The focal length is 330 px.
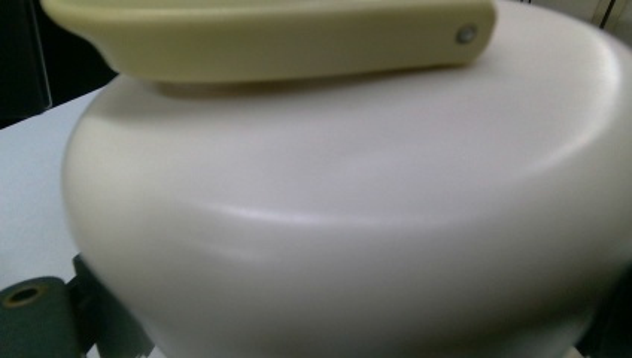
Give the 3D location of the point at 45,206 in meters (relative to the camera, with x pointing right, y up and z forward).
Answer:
(-0.185, -0.019, 0.220)

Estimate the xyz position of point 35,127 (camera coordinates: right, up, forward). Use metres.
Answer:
(-0.281, 0.051, 0.322)

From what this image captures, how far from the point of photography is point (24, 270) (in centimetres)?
17.8

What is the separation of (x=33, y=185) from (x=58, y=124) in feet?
0.358

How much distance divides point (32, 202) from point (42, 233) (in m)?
0.044

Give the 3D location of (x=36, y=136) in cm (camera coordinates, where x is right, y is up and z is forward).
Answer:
(-26.5, 4.0, 30.5)

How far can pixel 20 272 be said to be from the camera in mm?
177

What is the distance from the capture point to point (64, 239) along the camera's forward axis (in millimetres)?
193

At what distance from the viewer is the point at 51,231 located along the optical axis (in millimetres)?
199

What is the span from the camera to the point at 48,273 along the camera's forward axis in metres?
0.175

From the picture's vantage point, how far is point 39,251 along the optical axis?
0.188 metres

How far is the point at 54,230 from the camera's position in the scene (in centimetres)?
20.0

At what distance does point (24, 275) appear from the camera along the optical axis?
176mm

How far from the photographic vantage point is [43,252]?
0.610ft
